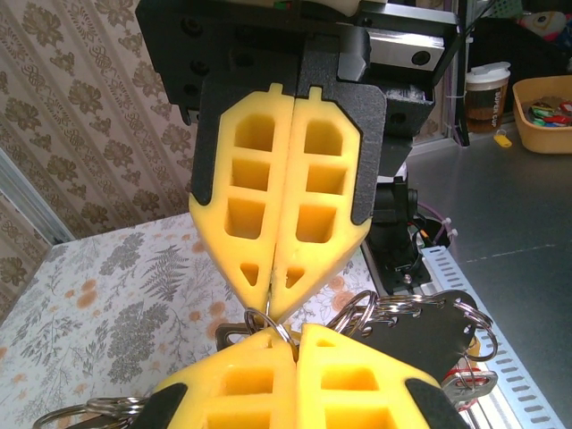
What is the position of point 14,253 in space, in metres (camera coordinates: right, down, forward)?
(-0.622, 0.087, 0.781)

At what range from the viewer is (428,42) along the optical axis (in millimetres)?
115

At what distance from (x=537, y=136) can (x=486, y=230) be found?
0.810 feet

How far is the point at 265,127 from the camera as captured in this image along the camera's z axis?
10.2 cm

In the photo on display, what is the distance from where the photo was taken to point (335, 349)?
7.6 centimetres

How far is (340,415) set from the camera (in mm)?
60

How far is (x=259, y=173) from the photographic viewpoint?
3.95 inches

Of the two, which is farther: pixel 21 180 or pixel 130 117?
pixel 21 180

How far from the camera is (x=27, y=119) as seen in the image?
2.391 feet

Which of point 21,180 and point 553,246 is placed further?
point 21,180

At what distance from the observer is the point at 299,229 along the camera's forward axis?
0.105m

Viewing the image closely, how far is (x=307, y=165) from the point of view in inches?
3.78

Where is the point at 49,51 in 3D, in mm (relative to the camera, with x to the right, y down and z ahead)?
(-456, -311, 655)

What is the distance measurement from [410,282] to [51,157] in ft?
2.642

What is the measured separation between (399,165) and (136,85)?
703mm

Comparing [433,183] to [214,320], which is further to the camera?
[433,183]

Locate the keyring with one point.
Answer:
(266,318)

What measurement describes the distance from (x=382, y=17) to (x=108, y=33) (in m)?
0.704

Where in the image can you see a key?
(466, 387)
